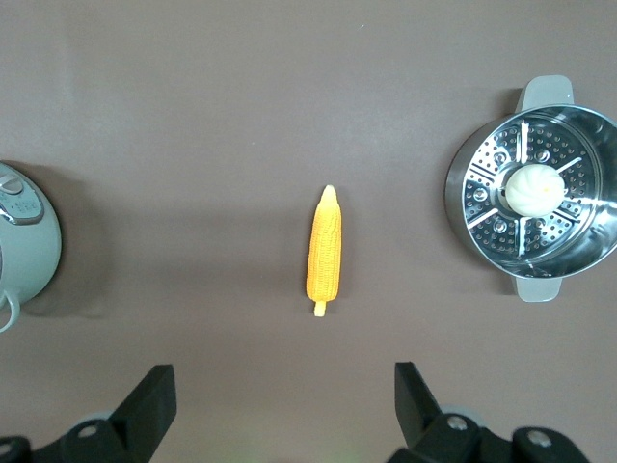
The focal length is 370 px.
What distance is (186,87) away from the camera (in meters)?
0.57

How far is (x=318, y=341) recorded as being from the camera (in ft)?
2.09

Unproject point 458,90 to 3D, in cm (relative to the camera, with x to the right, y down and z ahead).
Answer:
(22.1, -21.4, 55.5)

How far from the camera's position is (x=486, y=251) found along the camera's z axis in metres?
0.59

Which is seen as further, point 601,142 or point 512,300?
point 512,300

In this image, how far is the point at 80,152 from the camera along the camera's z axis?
599 millimetres

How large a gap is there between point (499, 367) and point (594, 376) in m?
0.16

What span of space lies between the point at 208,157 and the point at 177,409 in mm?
453

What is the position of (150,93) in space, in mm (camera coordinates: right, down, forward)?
(-250, -218, 578)

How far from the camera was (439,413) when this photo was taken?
0.369ft

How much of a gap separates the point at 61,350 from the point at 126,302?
0.16 m

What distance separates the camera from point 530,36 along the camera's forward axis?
1.760 ft

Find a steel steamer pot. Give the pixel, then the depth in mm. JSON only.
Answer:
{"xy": [578, 241], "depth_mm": 569}

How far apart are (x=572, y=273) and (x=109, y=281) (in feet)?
2.39

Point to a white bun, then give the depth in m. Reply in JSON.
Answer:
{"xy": [532, 189], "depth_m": 0.539}

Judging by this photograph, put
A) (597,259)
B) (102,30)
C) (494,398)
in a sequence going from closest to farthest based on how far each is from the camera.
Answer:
(597,259)
(102,30)
(494,398)

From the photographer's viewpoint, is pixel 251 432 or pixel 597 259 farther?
pixel 251 432

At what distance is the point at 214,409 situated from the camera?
0.67 meters

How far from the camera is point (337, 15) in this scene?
0.55 metres
